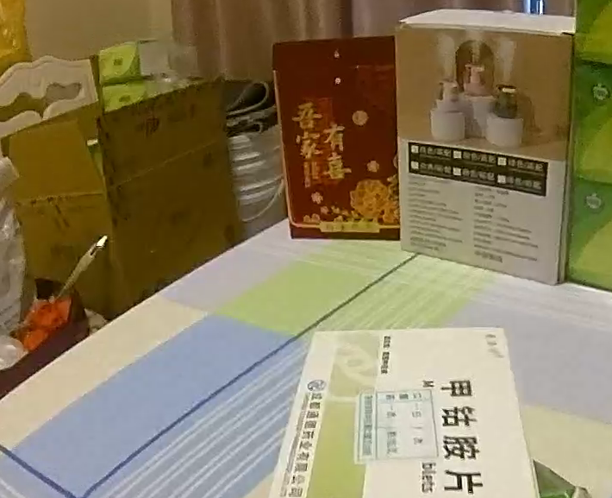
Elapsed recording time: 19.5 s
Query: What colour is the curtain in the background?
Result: The curtain is a dull pinkish brown.
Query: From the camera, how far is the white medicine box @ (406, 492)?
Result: It's roughly 0.149 meters from the lens.
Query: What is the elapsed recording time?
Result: 19.5 s
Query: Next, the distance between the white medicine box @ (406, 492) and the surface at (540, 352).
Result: Somewhere around 0.229 meters.
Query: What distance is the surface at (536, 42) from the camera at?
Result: About 0.377 meters from the camera.
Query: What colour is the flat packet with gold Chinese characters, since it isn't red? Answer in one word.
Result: Red
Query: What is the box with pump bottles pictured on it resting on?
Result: The patterned tablecloth
